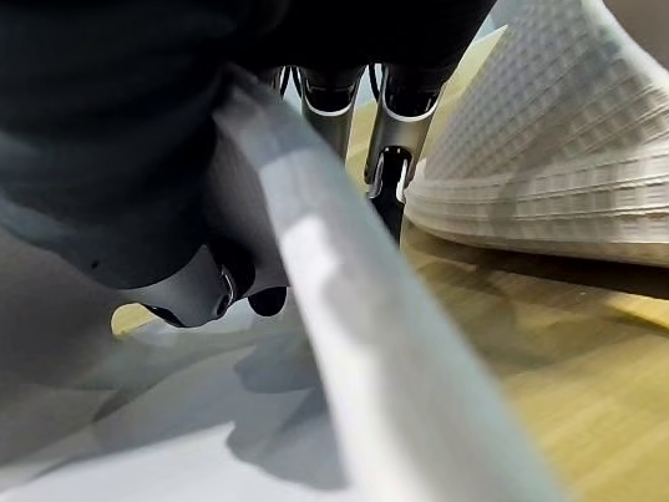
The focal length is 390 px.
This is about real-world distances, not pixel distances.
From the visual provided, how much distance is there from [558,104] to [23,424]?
22.2 cm

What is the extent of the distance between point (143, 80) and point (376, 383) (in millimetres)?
51

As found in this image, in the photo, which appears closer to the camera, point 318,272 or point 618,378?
point 318,272

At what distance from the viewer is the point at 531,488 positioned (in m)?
0.070

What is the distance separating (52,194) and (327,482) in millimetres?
98

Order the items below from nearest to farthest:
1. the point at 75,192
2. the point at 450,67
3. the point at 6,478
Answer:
the point at 75,192 → the point at 450,67 → the point at 6,478

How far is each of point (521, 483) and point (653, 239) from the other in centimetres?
9.8

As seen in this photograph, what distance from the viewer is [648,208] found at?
0.125 meters

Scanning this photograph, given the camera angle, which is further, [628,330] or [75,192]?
[628,330]

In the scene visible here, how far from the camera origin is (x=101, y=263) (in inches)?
2.91

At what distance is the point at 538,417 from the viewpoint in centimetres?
10.5

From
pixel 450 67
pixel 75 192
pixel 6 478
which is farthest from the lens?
pixel 6 478

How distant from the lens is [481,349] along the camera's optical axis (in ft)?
0.436

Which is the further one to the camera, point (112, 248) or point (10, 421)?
point (10, 421)

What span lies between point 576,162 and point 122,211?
140 millimetres

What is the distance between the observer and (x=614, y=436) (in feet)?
0.315

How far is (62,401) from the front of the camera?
0.148 meters

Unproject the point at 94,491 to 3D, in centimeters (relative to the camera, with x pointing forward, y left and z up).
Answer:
(11.6, 7.6, -7.6)

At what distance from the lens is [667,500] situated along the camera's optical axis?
0.081m

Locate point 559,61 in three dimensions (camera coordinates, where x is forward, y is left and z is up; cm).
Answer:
(13.8, -7.3, 6.2)

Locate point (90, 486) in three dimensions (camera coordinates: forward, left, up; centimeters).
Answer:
(11.9, 7.9, -7.6)

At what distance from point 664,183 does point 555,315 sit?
1.92 inches

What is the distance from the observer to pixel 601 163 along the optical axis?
0.134 m
